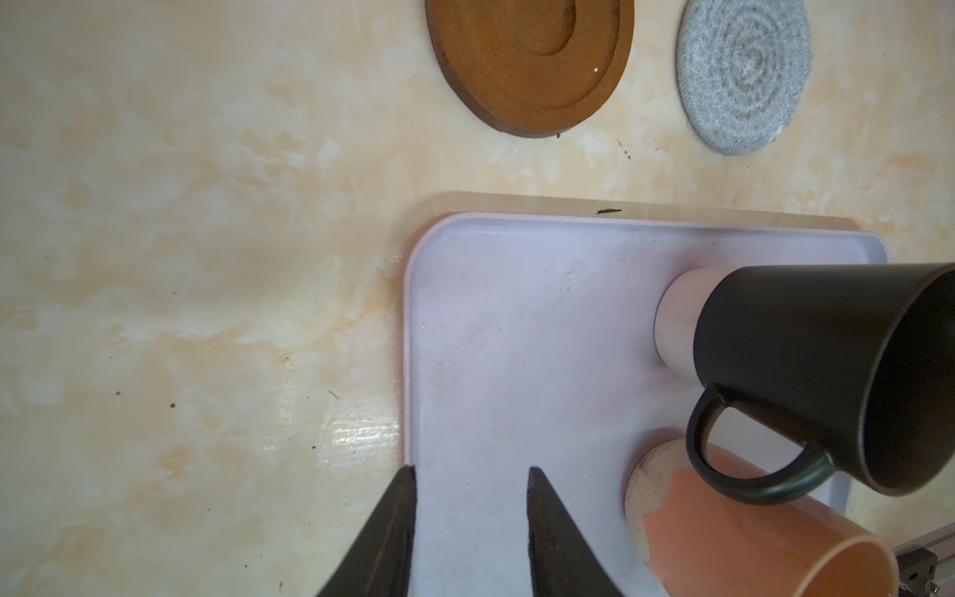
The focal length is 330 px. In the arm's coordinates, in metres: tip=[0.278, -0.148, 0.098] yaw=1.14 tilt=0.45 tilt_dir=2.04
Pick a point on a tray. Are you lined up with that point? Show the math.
Tray: pixel (538, 380)
Going straight down, the gripper lands at: (422, 378)
Offset right in the image ≈ 0.069 m
Offset up in the image ≈ -0.009 m
Image right, in the arm's axes = (cos(yaw), sin(yaw)) = (cos(1.14), sin(1.14)) = (0.418, 0.909)
Image up, in the arm's axes = (-sin(yaw), cos(yaw)) = (-0.909, 0.418)
Move = offset right · image right + offset up · image up = 0.069 · (0.418, 0.909) + (-0.009) · (-0.909, 0.418) = (0.037, 0.059) m
Goal = tip + move = (0.278, -0.148) + (0.037, 0.059) = (0.315, -0.089) m
Distance to move = √(0.037² + 0.059²) = 0.070 m
Lined up (within 0.02 m)? 0.070 ≥ 0.02, so no
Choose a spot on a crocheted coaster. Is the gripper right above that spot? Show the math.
Crocheted coaster: pixel (744, 52)
Going straight down, the gripper lands at: (422, 378)
Offset right in the image ≈ 0.201 m
Offset up in the image ≈ 0.174 m
Image right, in the arm's axes = (cos(yaw), sin(yaw)) = (cos(1.14), sin(1.14)) = (0.418, 0.909)
Image up, in the arm's axes = (-sin(yaw), cos(yaw)) = (-0.909, 0.418)
Move = offset right · image right + offset up · image up = 0.201 · (0.418, 0.909) + 0.174 · (-0.909, 0.418) = (-0.074, 0.255) m
Goal = tip + move = (0.278, -0.148) + (-0.074, 0.255) = (0.204, 0.107) m
Distance to move = √((-0.074)² + 0.255²) = 0.266 m
Lined up (within 0.02 m)? 0.266 ≥ 0.02, so no
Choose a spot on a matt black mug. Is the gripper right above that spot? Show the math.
Matt black mug: pixel (817, 347)
Going straight down, the gripper lands at: (422, 378)
Offset right in the image ≈ 0.147 m
Offset up in the image ≈ 0.026 m
Image right, in the arm's axes = (cos(yaw), sin(yaw)) = (cos(1.14), sin(1.14)) = (0.418, 0.909)
Image up, in the arm's axes = (-sin(yaw), cos(yaw)) = (-0.909, 0.418)
Move = offset right · image right + offset up · image up = 0.147 · (0.418, 0.909) + 0.026 · (-0.909, 0.418) = (0.038, 0.144) m
Goal = tip + move = (0.278, -0.148) + (0.038, 0.144) = (0.316, -0.004) m
Distance to move = √(0.038² + 0.144²) = 0.149 m
Lined up (within 0.02 m)? 0.149 ≥ 0.02, so no
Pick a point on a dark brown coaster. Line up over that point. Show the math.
Dark brown coaster: pixel (532, 58)
Going straight down, the gripper lands at: (422, 378)
Offset right in the image ≈ 0.057 m
Offset up in the image ≈ 0.149 m
Image right, in the arm's axes = (cos(yaw), sin(yaw)) = (cos(1.14), sin(1.14)) = (0.418, 0.909)
Image up, in the arm's axes = (-sin(yaw), cos(yaw)) = (-0.909, 0.418)
Move = offset right · image right + offset up · image up = 0.057 · (0.418, 0.909) + 0.149 · (-0.909, 0.418) = (-0.112, 0.114) m
Goal = tip + move = (0.278, -0.148) + (-0.112, 0.114) = (0.166, -0.034) m
Distance to move = √((-0.112)² + 0.114²) = 0.160 m
Already lined up (within 0.02 m)? 0.160 ≥ 0.02, so no
